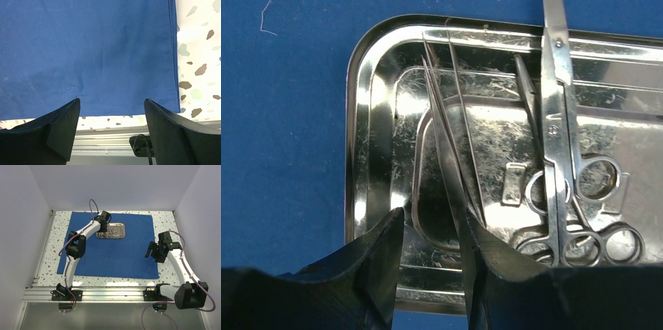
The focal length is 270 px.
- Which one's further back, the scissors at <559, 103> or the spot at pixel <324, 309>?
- the scissors at <559, 103>
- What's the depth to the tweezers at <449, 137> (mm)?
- 147 mm
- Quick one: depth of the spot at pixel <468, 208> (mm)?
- 155 mm
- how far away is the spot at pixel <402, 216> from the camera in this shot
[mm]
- 138 mm
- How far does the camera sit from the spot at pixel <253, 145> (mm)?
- 154 mm
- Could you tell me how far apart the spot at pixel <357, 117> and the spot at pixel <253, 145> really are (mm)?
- 66 mm
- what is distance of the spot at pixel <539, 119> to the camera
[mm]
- 142 mm
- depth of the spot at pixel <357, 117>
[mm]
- 145 mm
